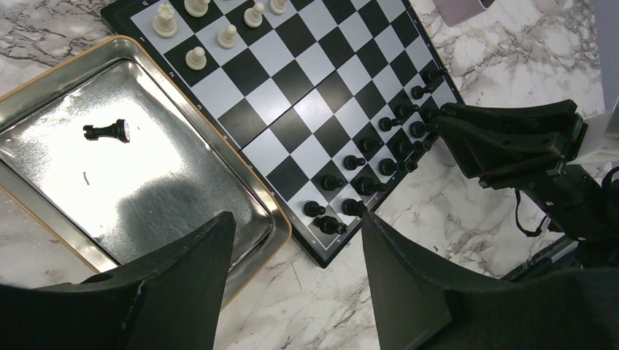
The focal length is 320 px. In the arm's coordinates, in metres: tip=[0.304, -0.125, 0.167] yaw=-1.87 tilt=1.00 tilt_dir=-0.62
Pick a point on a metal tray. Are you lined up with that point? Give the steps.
Metal tray: pixel (119, 196)
Spot straight below the gripper: (227, 208)
Offset right in the picture: about -0.084 m
Offset up in the picture: about 0.011 m
Picture right, in the arm's axes = (cos(yaw), sin(yaw)) = (cos(-1.87), sin(-1.87)) = (-0.295, -0.956)
Picture up, in the arm's axes = (-sin(yaw), cos(yaw)) = (0.956, -0.295)
Move = offset right * picture right + offset up * picture up = -0.084 * (-0.295, -0.956) + 0.011 * (0.956, -0.295) = (0.035, 0.077) m
Goal = tip + move = (0.304, -0.125) + (0.035, 0.077) = (0.339, -0.048) m
Length of the move = sqrt(0.035^2 + 0.077^2) = 0.085 m
Lined up (within 0.02 m)? 0.085 >= 0.02, so no
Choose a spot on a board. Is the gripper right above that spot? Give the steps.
Board: pixel (295, 92)
Spot straight below the gripper: (227, 208)
Offset right in the picture: about 0.057 m
Offset up in the picture: about 0.108 m
Picture right, in the arm's axes = (cos(yaw), sin(yaw)) = (cos(-1.87), sin(-1.87)) = (-0.295, -0.956)
Picture up, in the arm's axes = (-sin(yaw), cos(yaw)) = (0.956, -0.295)
Move = offset right * picture right + offset up * picture up = 0.057 * (-0.295, -0.956) + 0.108 * (0.956, -0.295) = (0.086, -0.086) m
Goal = tip + move = (0.304, -0.125) + (0.086, -0.086) = (0.390, -0.211) m
Length of the move = sqrt(0.086^2 + (-0.086)^2) = 0.122 m
Lined up (within 0.02 m)? 0.122 >= 0.02, so no
